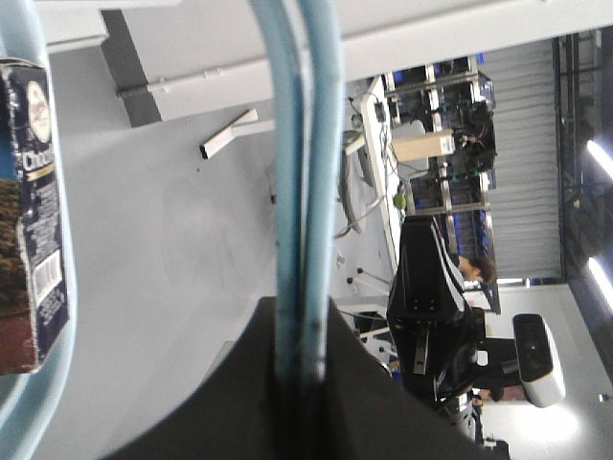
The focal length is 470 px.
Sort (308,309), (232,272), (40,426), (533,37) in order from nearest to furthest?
1. (308,309)
2. (40,426)
3. (533,37)
4. (232,272)

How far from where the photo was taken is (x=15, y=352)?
21.0 centimetres

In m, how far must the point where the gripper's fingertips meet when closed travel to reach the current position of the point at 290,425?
0.033

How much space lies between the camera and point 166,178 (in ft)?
5.624

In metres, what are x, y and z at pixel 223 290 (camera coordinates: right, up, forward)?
(-0.316, -0.351, 2.053)

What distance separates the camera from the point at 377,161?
76.05 inches

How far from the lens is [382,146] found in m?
2.030

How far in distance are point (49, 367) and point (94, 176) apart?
1.226 metres

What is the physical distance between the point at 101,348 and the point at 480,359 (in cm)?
119.8

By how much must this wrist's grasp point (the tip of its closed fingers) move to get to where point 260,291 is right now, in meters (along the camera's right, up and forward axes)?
(-0.189, -0.393, 2.324)

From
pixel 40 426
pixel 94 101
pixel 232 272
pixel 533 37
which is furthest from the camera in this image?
pixel 232 272

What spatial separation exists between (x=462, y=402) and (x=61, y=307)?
0.300m

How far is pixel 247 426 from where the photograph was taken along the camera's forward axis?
0.216 feet

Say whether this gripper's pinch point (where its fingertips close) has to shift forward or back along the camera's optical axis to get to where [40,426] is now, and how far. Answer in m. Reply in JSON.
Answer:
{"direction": "forward", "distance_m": 0.112}

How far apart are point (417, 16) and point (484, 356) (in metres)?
1.063

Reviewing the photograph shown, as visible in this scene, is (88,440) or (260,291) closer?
(88,440)

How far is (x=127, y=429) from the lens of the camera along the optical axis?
4.598 ft

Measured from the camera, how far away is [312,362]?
0.086 m

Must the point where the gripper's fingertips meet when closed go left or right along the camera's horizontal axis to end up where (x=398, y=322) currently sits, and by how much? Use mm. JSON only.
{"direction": "right", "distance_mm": 78}

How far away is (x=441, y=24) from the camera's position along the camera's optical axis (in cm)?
122.3

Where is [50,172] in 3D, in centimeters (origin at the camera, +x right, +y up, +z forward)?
(-11.1, 1.7, 21.4)

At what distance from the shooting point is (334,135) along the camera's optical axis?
0.082 metres

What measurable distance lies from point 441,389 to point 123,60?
1.397 m

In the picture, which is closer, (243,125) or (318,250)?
(318,250)

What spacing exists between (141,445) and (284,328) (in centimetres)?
3.1

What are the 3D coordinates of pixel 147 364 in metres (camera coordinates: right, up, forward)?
(-0.471, -0.491, 1.510)

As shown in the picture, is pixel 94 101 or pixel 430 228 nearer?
pixel 430 228
